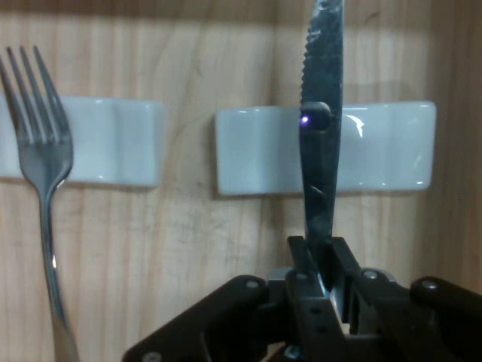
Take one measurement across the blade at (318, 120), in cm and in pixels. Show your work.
Physical span ≈ 1.5 cm
Edges: (300, 120), (340, 122)
Apparent span = √((340 − 300)² + (122 − 120)²) = 40 px
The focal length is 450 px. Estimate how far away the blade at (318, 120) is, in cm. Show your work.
Distance from the camera = focal length × physical span / apparent span = 450 × 1.5 / 40 = 16.9 cm
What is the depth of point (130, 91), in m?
0.246
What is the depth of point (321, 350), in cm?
9.5
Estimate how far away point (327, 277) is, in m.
0.167
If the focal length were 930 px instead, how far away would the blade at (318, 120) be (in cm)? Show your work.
Distance from the camera = focal length × physical span / apparent span = 930 × 1.5 / 40 = 34.9 cm
